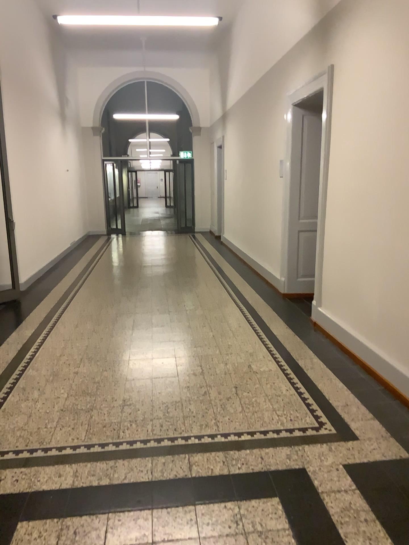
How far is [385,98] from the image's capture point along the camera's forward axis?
320 cm

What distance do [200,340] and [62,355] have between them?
48.8 inches

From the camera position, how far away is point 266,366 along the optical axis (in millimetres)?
3639

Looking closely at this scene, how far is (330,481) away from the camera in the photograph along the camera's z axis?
2260mm

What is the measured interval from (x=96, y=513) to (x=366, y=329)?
2445 mm

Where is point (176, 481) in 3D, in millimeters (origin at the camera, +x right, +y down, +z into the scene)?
(-135, 1082, 2277)

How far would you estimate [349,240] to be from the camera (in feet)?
12.8

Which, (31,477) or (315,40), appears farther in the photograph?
(315,40)

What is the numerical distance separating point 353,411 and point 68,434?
179cm

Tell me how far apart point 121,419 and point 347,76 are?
3271 mm

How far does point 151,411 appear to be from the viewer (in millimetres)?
2963

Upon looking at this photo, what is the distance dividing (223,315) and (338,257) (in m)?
1.43

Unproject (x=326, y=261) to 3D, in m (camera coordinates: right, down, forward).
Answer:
(1.20, -0.05, 4.43)

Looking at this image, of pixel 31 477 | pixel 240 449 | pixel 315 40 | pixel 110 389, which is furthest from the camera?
pixel 315 40

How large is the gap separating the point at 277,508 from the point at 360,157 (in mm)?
2699

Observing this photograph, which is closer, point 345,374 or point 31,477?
point 31,477

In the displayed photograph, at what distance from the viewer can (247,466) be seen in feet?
7.84

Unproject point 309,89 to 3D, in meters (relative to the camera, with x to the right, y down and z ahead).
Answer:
(1.13, -1.90, 4.84)

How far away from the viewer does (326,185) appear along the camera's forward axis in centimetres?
439

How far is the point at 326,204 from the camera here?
4398 mm

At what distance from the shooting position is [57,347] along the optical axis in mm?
4086

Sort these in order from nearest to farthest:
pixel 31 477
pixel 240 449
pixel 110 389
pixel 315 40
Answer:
1. pixel 31 477
2. pixel 240 449
3. pixel 110 389
4. pixel 315 40

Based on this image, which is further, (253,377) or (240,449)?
(253,377)
